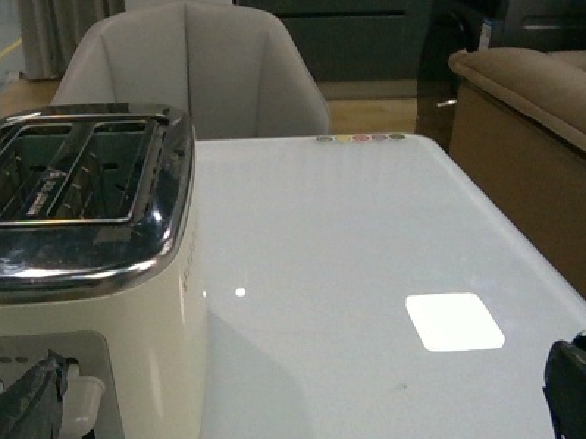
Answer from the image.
Which of these is closer to the viewer: pixel column 375, row 432 or pixel column 414, row 262?
=> pixel column 375, row 432
From the camera, how far is pixel column 50, row 141? In cm, please. A rough figure will do. Just the number.
=> 40
Estimate how far pixel column 414, row 262 lies from pixel column 375, row 432 in the physical scene. In cm, please. A rough figure will do. Just the number.
=> 23
